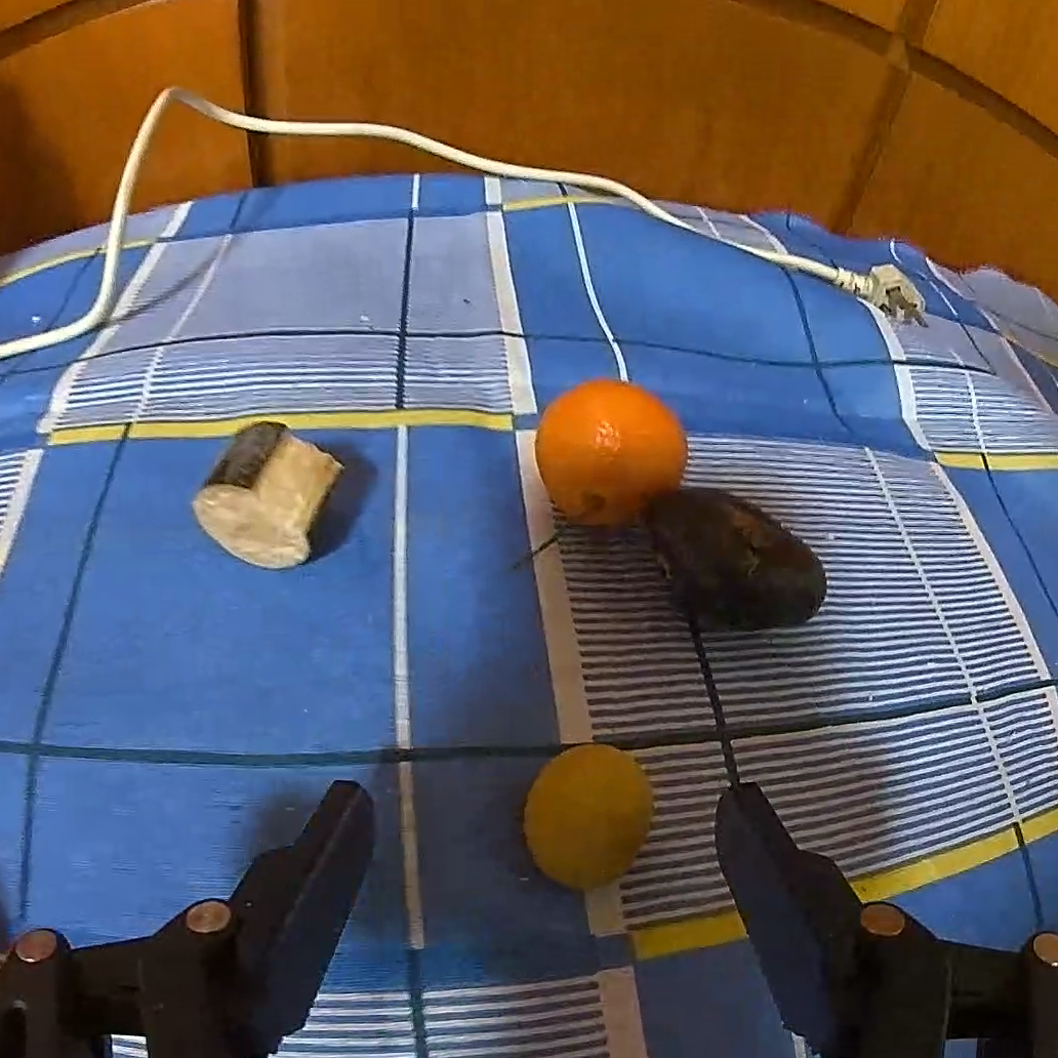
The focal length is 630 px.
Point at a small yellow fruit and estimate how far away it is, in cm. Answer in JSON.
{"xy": [587, 814], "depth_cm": 11.6}
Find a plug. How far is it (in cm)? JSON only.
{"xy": [893, 289], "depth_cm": 26.6}
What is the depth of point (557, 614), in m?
0.161
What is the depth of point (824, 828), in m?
0.139
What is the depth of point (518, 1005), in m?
0.110
